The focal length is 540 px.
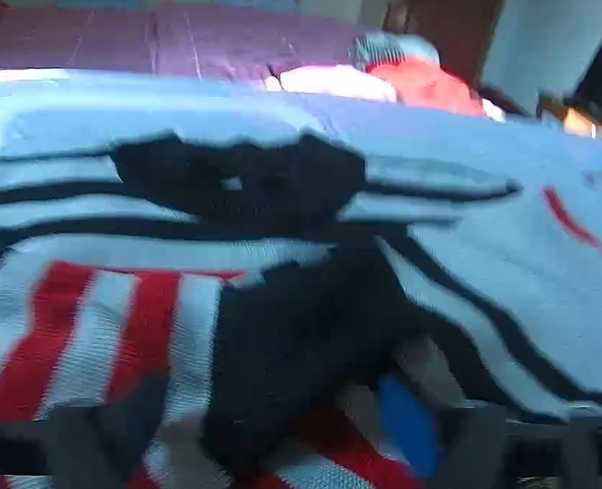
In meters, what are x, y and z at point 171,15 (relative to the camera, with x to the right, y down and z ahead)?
(-0.435, -0.779, 1.667)

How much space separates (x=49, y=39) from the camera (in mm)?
1391

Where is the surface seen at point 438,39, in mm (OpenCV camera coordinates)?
(932, -1381, 3350)

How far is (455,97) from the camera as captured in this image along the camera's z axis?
4.391 feet

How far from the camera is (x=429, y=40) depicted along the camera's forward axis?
3.337 meters

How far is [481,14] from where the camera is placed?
3.322 metres

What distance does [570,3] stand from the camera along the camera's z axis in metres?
2.784

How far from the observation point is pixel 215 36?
4.788 feet

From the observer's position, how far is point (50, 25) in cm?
152.0

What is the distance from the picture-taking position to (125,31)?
1547 mm

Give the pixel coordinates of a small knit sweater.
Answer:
[104, 328]
